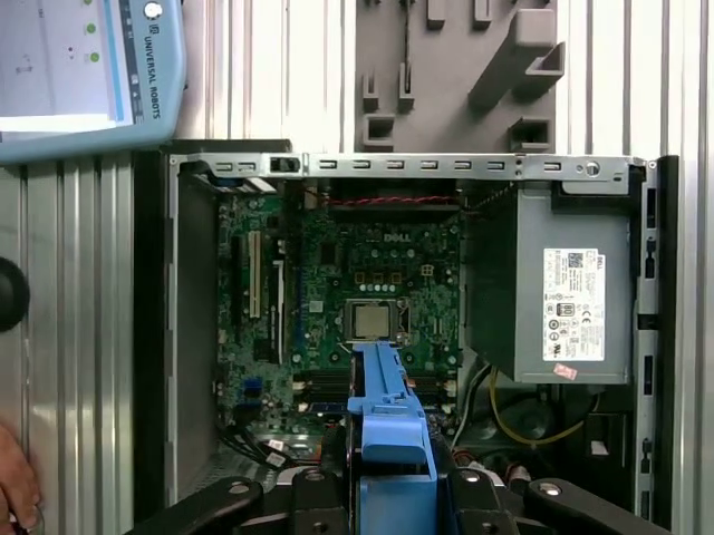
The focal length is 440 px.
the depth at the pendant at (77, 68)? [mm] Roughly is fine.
431

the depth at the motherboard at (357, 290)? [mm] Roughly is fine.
444

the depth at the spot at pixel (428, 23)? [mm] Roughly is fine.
441

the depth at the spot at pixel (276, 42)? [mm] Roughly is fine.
457

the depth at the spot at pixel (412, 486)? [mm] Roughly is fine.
116

